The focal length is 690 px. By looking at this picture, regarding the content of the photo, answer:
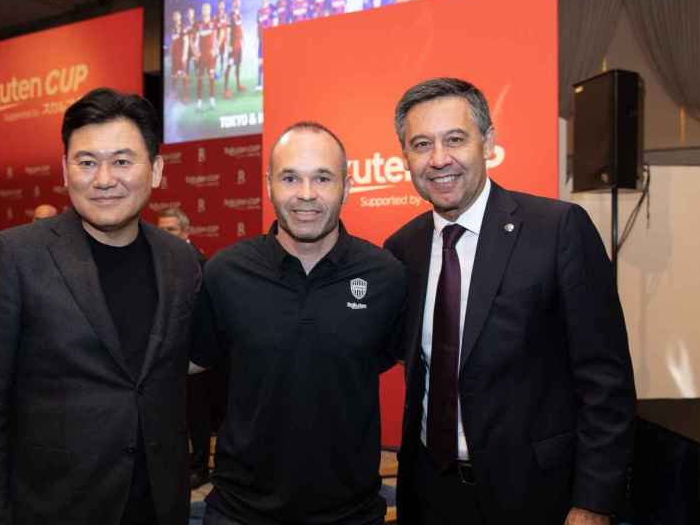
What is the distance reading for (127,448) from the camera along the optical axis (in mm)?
1546

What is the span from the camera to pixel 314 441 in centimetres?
168

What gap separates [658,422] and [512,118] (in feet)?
5.21

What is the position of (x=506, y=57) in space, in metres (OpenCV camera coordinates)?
(0.79, -1.04, 3.55)

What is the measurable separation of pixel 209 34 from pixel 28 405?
6.21m

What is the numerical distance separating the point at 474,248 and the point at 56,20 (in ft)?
37.7

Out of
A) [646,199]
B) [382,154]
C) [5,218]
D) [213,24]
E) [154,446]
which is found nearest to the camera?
[154,446]

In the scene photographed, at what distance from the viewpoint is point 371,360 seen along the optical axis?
1.80 metres

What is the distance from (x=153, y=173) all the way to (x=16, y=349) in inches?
21.4

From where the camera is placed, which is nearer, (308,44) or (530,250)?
(530,250)

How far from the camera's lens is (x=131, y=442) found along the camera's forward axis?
1547mm

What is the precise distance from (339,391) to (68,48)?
7599 millimetres

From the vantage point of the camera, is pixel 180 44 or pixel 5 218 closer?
pixel 180 44

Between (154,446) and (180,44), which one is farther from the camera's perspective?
(180,44)

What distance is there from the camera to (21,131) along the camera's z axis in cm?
863

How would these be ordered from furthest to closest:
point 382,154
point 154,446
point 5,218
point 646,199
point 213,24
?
point 5,218
point 213,24
point 646,199
point 382,154
point 154,446

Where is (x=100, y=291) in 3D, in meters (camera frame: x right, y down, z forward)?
(-0.57, 0.07, 1.55)

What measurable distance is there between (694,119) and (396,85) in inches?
218

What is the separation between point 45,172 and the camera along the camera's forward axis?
8.43 metres

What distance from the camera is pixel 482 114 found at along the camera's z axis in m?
1.89

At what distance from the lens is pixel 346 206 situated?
401 centimetres

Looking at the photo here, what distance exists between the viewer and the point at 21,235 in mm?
1543

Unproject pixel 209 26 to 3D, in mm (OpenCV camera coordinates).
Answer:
(-1457, -2445, 7064)
